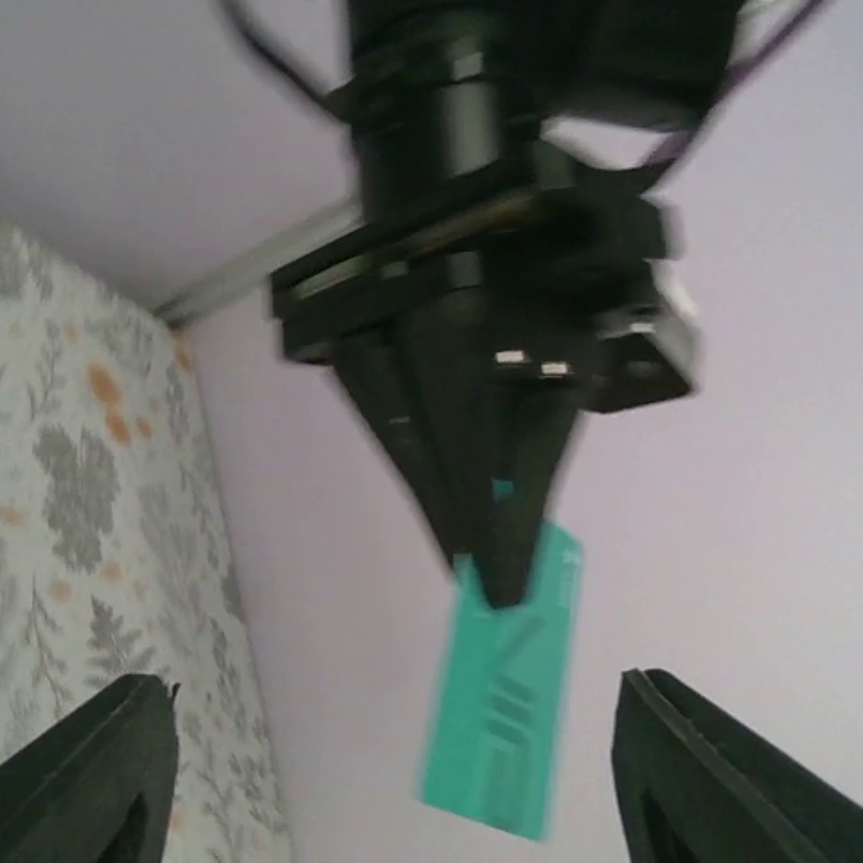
Tell me the horizontal and vertical moves to align the end effector with the teal credit card at (491, 756).
A. left 2.2 cm, down 8.1 cm
B. right 2.2 cm, up 8.1 cm
C. right 2.2 cm, down 8.1 cm
D. left 2.2 cm, up 8.1 cm
C
What forward distance along the approach axis separates the fingertips from the teal credit card at (491, 756)?
A. 1.7 cm
B. 2.7 cm
C. 6.7 cm
D. 4.3 cm
C
